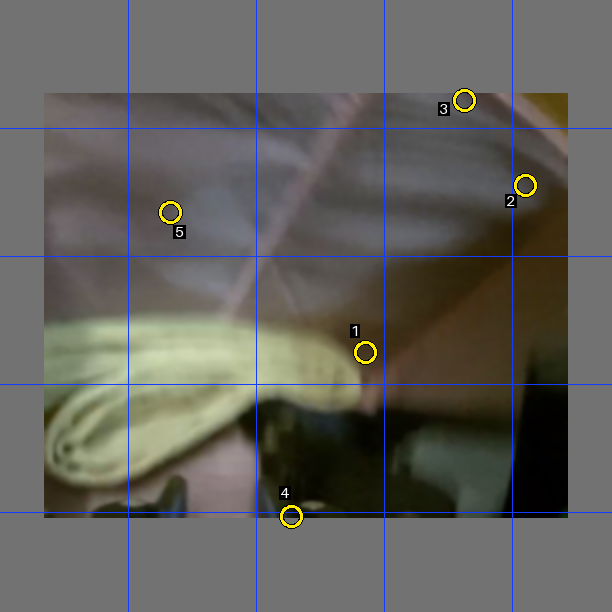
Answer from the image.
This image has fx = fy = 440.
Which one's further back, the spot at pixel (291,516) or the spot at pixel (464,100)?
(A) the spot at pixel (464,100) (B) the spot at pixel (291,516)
A
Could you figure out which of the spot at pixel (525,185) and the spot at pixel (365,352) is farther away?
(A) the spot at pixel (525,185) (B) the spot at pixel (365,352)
B
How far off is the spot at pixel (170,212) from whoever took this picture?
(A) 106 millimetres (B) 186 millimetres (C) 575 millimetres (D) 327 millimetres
B
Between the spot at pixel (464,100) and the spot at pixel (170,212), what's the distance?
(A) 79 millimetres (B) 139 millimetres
B
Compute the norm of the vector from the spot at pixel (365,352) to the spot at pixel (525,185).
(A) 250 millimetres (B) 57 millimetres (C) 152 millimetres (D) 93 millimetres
C
